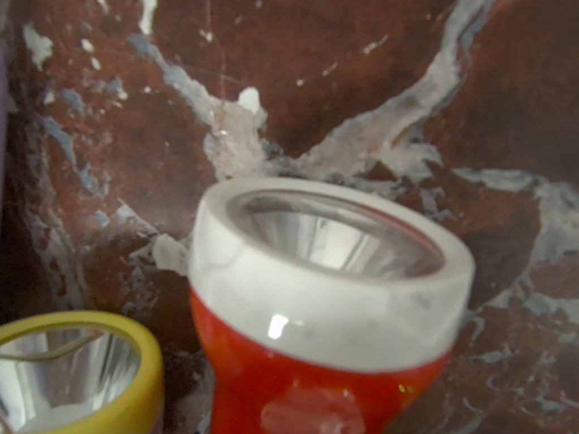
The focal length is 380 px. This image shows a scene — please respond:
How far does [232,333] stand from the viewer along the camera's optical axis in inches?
2.35

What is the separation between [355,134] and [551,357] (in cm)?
7.5

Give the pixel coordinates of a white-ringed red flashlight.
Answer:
[323, 352]

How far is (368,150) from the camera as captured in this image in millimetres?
90

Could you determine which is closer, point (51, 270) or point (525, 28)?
point (525, 28)

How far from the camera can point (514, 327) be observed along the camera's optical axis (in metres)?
0.10

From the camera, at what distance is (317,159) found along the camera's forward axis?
9.1 cm

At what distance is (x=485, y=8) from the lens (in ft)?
0.27

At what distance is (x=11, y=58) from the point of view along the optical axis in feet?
0.30

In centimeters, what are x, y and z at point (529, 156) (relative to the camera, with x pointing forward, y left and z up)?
(8.7, -5.5, 1.3)

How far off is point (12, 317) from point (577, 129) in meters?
0.15

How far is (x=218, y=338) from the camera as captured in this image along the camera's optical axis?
6.2cm

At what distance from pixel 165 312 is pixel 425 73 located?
8.6 cm

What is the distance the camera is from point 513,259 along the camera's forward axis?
92 millimetres

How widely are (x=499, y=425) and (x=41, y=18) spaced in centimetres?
15.1

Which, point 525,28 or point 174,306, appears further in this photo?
point 174,306

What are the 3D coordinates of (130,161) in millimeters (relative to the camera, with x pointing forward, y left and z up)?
(95, 39, 12)
